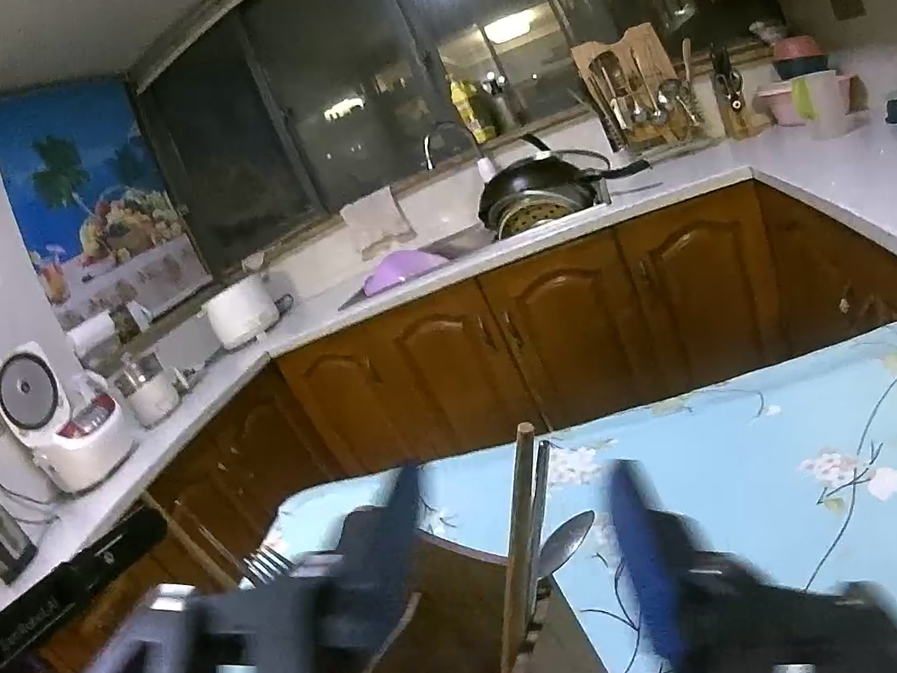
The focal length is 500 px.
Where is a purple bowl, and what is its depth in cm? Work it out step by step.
Position in the image: (404, 264)
Opposite edges: (365, 280), (431, 253)
Apparent size = √((431 - 365)² + (280 - 253)²) = 71 px
Physical size ≈ 21.9 cm
Depth = focal length × physical size / apparent size = 500 × 21.9 / 71 = 154.2 cm
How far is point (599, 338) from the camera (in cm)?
124.3
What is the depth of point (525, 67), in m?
1.589
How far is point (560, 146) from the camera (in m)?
1.499
